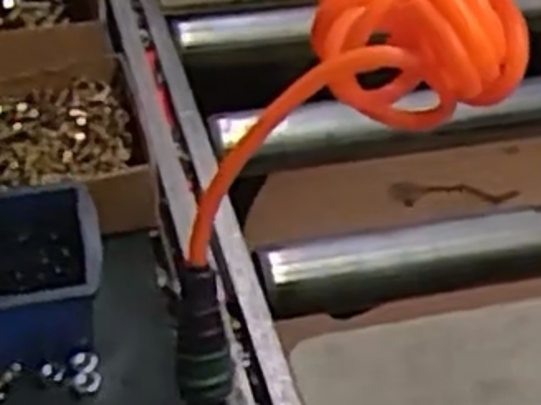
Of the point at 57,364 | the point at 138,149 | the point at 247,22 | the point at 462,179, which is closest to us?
the point at 57,364

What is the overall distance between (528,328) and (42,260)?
0.28 metres

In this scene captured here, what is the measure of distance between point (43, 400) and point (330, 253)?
0.719 feet

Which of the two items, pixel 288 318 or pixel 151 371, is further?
pixel 288 318

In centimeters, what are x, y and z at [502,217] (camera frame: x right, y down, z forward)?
(15.0, 1.0, 69.7)

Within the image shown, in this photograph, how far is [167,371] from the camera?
0.55 m

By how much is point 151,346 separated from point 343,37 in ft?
0.71

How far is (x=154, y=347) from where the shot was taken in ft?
1.85

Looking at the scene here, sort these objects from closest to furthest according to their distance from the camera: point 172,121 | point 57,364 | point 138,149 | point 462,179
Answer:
1. point 57,364
2. point 138,149
3. point 172,121
4. point 462,179

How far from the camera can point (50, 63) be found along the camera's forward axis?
665 mm

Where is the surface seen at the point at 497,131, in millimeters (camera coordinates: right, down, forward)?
(177, -56, 838)

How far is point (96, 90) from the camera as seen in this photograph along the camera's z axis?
0.68 metres

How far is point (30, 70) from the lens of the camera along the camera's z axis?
2.185 feet

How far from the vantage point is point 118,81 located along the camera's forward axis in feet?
2.24

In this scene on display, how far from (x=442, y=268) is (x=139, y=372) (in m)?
0.24

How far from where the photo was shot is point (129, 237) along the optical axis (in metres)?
0.62

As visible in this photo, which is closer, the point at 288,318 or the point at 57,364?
the point at 57,364

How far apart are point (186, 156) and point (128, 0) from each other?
0.19 meters

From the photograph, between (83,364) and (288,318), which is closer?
(83,364)

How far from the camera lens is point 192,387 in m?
0.47

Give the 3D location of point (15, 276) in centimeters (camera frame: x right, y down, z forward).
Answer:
(-13.1, 3.8, 54.8)

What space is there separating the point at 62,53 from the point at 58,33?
1.3 cm

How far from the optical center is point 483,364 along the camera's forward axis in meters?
0.59
